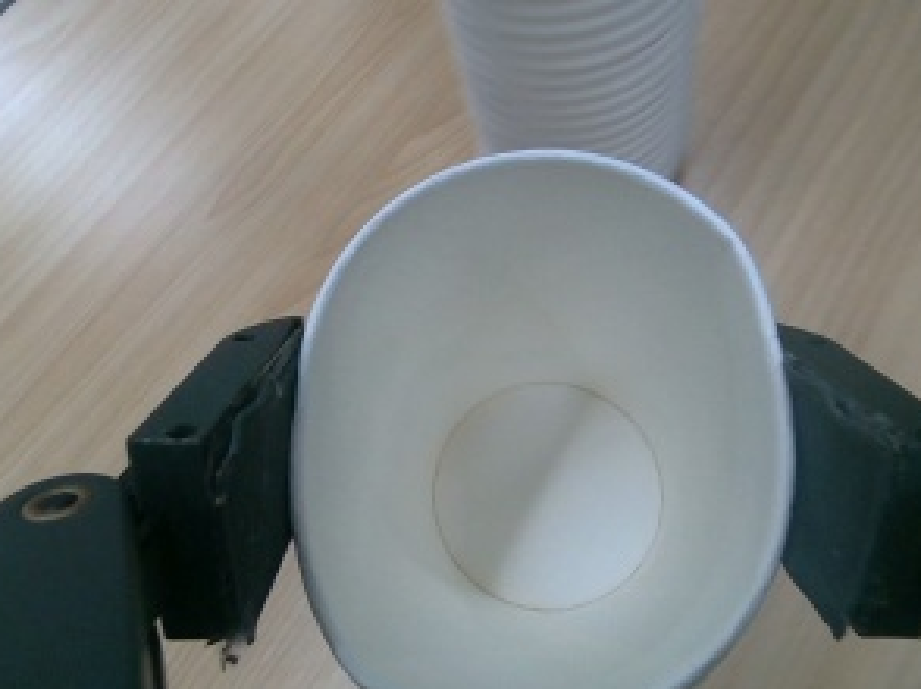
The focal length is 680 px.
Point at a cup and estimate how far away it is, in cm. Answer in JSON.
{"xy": [577, 67], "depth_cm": 17.7}
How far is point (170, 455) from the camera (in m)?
0.069
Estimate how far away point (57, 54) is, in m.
0.334
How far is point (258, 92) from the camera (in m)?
0.296
